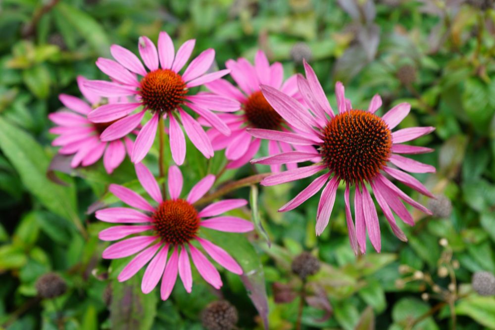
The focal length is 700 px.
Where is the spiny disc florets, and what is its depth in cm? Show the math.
Pixel: (356, 145)
Opposite edges: (346, 182), (366, 112)
Apparent span = √((366 - 346)² + (182 - 112)²) = 73 px
Physical span ≈ 3.5 cm
Distance = focal length × physical span / apparent span = 700 × 3.5 / 73 = 33.6 cm
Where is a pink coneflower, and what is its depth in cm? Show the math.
Pixel: (347, 157)
Opposite edges: (265, 85), (414, 222)
Apparent span = √((414 - 265)² + (222 - 85)²) = 202 px
Physical span ≈ 9.7 cm
Distance = focal length × physical span / apparent span = 700 × 9.7 / 202 = 33.6 cm
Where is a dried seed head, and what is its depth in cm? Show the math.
Pixel: (50, 285)
Opposite edges: (35, 286), (66, 284)
Apparent span = √((66 - 35)² + (286 - 284)²) = 31 px
Physical span ≈ 1.9 cm
Distance = focal length × physical span / apparent span = 700 × 1.9 / 31 = 42.9 cm
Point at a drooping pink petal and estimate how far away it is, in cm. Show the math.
Pixel: (284, 137)
Opposite edges: (246, 130), (322, 143)
Apparent span = √((322 - 246)² + (143 - 130)²) = 77 px
Physical span ≈ 3.6 cm
Distance = focal length × physical span / apparent span = 700 × 3.6 / 77 = 32.7 cm
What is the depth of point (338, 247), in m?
0.487
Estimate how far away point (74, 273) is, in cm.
45.6
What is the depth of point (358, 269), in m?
0.461
